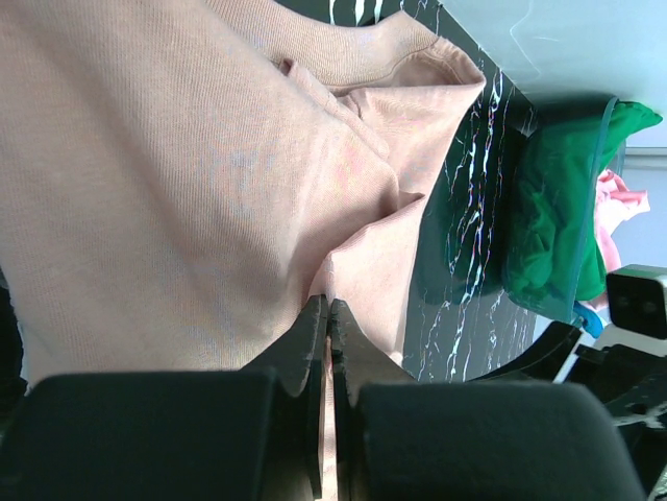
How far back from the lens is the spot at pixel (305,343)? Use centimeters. Approximately 9.8 centimeters.
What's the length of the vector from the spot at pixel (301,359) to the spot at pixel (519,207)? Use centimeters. Roughly 39.0 centimeters.
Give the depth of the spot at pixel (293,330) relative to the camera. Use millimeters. About 108 millimeters from the camera.
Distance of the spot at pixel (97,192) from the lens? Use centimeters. Roughly 9.9 centimeters.
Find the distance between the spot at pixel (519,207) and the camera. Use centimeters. That's 41.6 centimeters.
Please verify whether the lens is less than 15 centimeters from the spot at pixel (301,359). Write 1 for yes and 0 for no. 1
